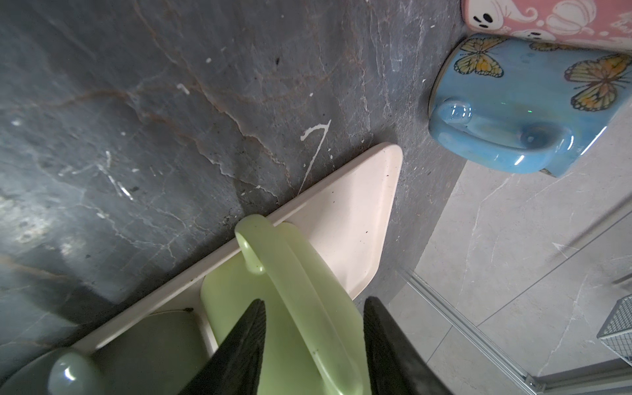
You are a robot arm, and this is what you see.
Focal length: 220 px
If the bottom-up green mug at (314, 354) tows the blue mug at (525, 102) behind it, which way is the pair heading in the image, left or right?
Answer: left
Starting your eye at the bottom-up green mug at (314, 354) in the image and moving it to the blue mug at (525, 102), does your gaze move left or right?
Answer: right
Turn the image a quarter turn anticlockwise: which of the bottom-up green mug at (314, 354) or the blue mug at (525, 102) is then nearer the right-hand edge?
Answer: the bottom-up green mug
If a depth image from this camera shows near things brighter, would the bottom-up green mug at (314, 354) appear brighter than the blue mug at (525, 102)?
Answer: yes
